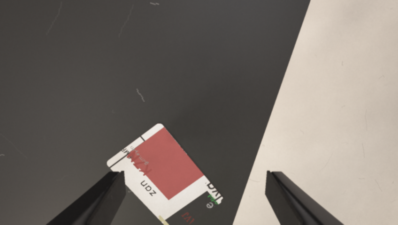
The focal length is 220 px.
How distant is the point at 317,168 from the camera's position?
186mm

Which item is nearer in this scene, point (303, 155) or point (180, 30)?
point (180, 30)

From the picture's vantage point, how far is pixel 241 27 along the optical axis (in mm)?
156

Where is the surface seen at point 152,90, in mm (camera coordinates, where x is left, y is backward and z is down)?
(34, -162, -16)

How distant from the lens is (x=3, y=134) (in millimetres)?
162

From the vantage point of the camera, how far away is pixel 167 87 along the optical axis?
0.533 feet

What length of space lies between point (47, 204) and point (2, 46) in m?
0.123

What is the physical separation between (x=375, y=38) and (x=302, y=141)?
3.63 inches

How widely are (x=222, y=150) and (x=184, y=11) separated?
10.7 cm

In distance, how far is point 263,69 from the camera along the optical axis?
16.4 centimetres

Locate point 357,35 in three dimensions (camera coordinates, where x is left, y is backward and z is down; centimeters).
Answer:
(-11.7, -16.3, -5.7)

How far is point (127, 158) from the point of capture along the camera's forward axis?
17.2 centimetres

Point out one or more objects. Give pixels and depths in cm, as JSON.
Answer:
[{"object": "card", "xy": [165, 178], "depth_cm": 17.8}]

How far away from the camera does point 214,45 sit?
0.158 metres

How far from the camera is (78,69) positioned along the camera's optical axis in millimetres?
156

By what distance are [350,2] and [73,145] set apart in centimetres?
22.8

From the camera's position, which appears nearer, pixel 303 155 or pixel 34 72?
pixel 34 72
